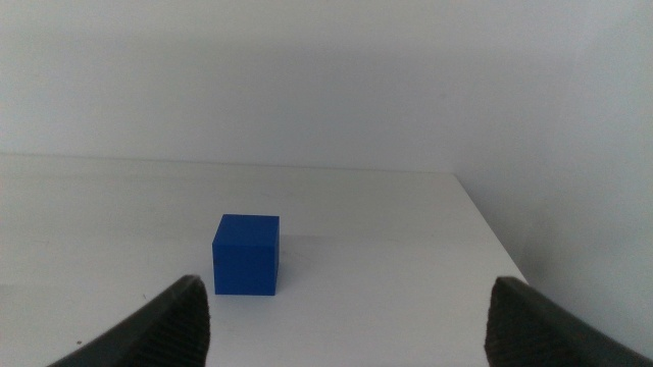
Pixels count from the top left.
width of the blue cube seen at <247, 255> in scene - 2 in
